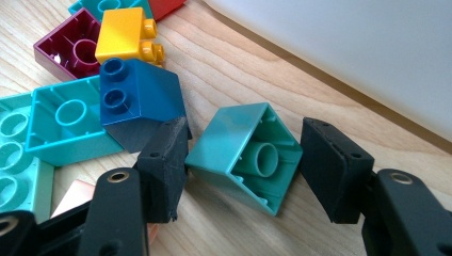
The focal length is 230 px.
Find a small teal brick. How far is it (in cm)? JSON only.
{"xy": [229, 144], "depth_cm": 7.8}
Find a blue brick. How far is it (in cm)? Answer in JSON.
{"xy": [141, 96], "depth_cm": 9.3}
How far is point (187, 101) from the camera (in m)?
0.12
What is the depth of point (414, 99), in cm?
9.5
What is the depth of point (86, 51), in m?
0.12
